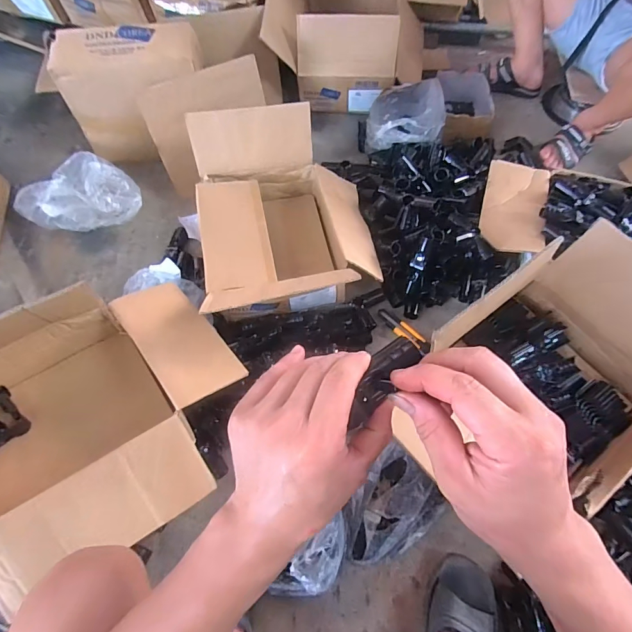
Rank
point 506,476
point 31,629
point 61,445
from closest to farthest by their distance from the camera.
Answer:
point 506,476, point 31,629, point 61,445

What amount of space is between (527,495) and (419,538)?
56.0 centimetres

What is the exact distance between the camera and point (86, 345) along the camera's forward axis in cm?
76.2

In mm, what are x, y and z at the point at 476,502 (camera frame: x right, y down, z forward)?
(93, 108, 230)

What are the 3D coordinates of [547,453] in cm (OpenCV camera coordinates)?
(12.3, 7.3, 21.0)

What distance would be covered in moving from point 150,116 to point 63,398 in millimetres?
652

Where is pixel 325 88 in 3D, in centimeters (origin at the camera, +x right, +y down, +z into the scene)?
(2.9, -66.8, 116.3)

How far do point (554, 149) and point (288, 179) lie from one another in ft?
2.509

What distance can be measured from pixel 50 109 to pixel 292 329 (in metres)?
1.083

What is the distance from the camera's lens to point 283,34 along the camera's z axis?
1108mm

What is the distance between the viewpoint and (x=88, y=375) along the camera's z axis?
0.744 m

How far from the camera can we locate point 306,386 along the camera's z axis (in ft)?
0.882

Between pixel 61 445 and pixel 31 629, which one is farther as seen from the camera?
pixel 61 445

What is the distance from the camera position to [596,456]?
71.6cm

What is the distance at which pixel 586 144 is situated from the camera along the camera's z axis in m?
1.123

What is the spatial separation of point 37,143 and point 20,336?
772mm

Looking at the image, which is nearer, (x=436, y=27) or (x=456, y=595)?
(x=456, y=595)

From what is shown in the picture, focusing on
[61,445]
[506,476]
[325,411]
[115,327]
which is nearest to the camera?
[506,476]

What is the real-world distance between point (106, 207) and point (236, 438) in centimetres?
87.7

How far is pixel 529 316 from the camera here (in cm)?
79.4

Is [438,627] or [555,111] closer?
[438,627]

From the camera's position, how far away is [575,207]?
2.784 feet

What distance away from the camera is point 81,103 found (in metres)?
0.966
